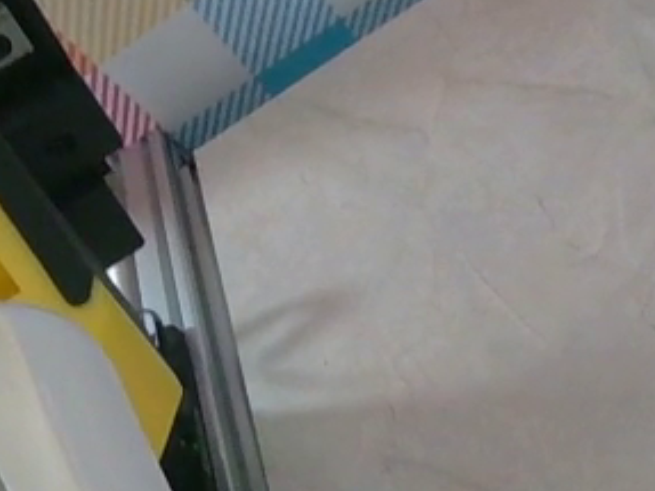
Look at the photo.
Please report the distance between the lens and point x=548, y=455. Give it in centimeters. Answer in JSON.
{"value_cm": 42.8}
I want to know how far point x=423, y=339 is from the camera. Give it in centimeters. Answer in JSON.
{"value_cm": 50.6}
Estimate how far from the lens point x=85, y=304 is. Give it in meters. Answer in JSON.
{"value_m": 0.142}
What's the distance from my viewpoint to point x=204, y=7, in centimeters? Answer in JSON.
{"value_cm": 69.8}
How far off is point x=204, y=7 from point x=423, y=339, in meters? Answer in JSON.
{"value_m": 0.337}
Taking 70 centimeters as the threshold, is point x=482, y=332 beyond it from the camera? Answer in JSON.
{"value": false}
